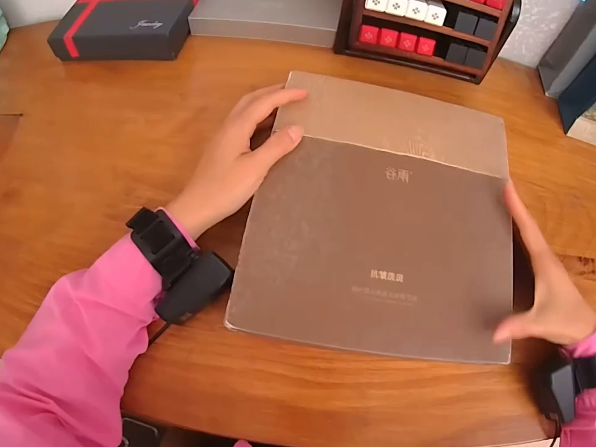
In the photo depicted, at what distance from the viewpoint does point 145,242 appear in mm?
267

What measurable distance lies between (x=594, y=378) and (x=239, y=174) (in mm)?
367

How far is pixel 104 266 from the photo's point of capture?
0.26 metres

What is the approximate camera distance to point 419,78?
422 mm

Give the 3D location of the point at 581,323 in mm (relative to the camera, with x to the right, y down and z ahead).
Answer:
(245, 90, 248)

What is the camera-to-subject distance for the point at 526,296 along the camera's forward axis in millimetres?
273

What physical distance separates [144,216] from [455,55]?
34.6cm

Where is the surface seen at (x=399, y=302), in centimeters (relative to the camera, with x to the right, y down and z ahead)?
(7.7, 6.1, 27.4)

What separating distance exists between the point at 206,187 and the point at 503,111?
0.37 meters

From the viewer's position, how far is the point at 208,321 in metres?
0.31

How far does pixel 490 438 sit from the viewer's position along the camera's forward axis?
0.27 m

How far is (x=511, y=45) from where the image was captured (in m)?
0.42

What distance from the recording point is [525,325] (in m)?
0.25

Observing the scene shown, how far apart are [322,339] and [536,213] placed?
281 millimetres

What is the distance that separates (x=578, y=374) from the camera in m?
0.25

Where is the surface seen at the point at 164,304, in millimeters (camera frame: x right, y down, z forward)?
(-106, 64, 276)
